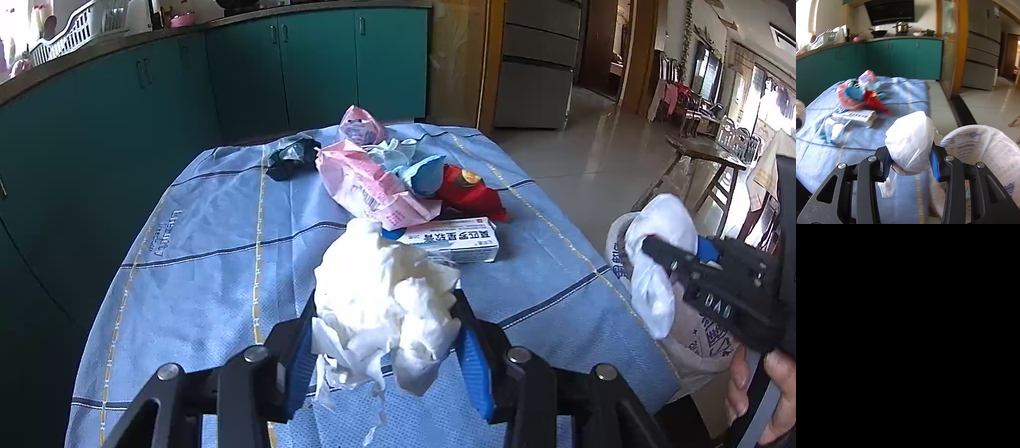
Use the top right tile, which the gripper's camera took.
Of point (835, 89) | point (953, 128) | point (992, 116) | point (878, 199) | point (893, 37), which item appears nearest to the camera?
point (878, 199)

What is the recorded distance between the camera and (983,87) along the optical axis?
1.547 meters

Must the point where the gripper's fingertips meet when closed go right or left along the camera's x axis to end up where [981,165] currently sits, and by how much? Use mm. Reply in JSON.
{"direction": "right", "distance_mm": 51}

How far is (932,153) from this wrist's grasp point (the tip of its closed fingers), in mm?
48

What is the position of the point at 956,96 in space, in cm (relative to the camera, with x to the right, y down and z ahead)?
(68.1, -22.1, 136.5)

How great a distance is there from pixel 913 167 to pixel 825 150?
0.221m

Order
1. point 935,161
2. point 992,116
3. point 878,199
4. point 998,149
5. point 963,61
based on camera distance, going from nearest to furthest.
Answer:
point 935,161 < point 878,199 < point 998,149 < point 992,116 < point 963,61

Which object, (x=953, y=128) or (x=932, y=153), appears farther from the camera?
(x=953, y=128)

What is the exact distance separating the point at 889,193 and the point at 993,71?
2140 mm

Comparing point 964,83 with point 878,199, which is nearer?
point 878,199

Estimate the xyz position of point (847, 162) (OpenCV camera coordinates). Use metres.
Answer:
(-0.118, 0.098, 0.165)

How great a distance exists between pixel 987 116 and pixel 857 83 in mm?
1332

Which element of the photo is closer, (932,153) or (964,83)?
(932,153)

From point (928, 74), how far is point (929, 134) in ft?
5.833

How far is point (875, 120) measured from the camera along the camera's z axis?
0.868 ft

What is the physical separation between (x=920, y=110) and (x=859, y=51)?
1.550 metres

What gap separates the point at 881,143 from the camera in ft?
0.685

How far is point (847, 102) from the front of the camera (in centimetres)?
24.5

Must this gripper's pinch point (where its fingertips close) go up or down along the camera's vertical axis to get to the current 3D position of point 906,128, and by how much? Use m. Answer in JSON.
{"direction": "up", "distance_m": 0.021}

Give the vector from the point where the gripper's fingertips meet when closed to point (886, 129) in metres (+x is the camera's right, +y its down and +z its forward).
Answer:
(-0.054, 0.004, 0.111)

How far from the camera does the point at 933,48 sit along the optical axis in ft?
4.683

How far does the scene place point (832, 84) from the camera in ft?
2.917

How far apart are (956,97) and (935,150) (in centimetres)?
142.0

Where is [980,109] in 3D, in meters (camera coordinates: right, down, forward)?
(0.922, -0.027, 1.121)

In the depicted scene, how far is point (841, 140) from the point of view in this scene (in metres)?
0.208

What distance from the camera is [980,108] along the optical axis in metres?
1.134

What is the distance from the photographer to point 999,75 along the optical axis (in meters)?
2.978
